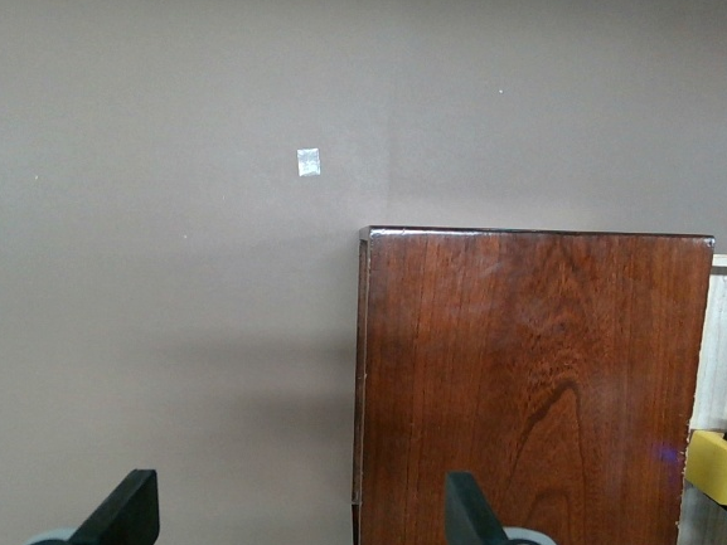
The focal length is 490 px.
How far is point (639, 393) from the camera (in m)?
0.371
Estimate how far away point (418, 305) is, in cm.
36.0
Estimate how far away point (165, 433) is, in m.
0.585
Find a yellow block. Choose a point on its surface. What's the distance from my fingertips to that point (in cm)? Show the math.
Where the fingertips would meet: pixel (303, 488), depth ≈ 16.4 cm
Yellow block: pixel (709, 458), depth ≈ 44.3 cm
Ahead = object depth − fingertip depth = 44.3 − 16.4 = 27.9 cm
Right of the fingertips ≈ 35.4 cm
Down from the fingertips ≈ 8.0 cm
Total distance = √(ahead² + right² + down²) = √(27.9² + 35.4² + 8.0²) = 45.8 cm
